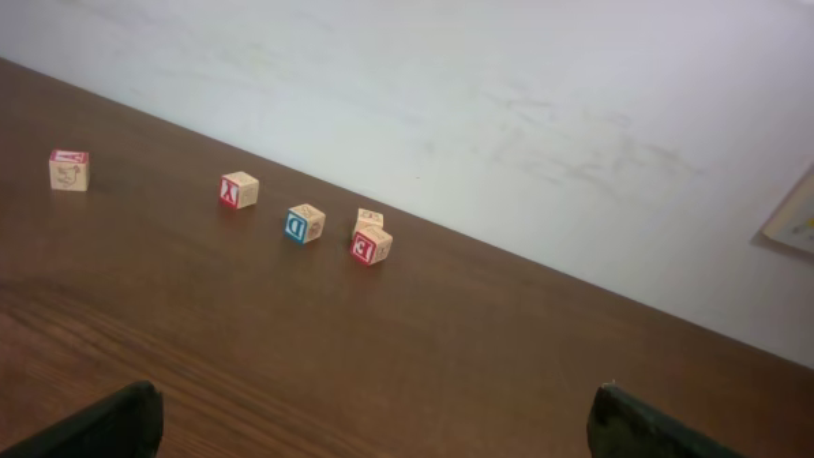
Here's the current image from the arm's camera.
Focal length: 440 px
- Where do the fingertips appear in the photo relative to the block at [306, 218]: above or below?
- below
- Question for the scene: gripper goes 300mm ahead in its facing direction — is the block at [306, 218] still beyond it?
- yes
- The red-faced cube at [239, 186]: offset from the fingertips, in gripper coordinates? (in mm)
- left by 152mm, down by 74mm, forward by 401mm
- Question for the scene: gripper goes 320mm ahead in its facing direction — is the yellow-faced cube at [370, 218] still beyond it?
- yes
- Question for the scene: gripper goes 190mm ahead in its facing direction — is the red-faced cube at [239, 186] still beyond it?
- yes
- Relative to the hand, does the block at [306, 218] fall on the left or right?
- left
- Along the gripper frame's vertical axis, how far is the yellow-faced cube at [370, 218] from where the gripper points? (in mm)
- down by 115mm
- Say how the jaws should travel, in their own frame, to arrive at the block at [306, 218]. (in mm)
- left by 74mm, down by 99mm, forward by 364mm
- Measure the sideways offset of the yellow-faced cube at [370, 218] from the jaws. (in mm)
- left by 7mm
